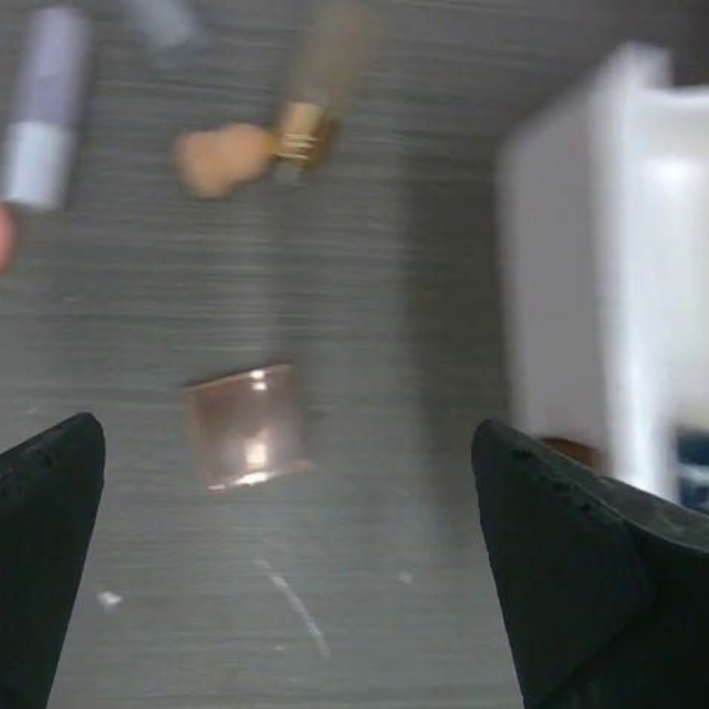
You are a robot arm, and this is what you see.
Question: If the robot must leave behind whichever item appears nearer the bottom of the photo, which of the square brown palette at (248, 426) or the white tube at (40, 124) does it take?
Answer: the white tube

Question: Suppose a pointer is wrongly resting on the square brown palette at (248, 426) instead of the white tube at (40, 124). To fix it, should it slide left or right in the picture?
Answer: left

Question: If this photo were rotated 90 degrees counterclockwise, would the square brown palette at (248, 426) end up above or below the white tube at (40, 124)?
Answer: above

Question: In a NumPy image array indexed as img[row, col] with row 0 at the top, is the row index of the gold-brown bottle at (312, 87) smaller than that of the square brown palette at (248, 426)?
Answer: yes

